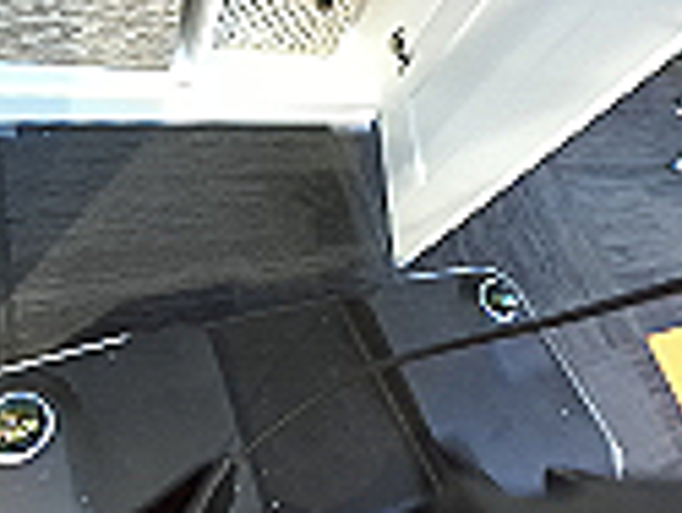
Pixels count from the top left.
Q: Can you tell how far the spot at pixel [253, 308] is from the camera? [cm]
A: 80.4 centimeters.
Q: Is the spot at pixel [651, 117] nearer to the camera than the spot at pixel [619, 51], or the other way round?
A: The spot at pixel [619, 51].
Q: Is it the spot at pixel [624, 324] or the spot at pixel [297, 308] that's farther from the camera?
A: The spot at pixel [624, 324].
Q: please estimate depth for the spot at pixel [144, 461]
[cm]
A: 39.4 centimeters.
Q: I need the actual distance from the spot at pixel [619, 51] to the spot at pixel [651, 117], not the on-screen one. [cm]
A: 136.2 centimeters.
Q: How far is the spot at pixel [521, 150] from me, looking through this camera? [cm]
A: 68.2 centimeters.
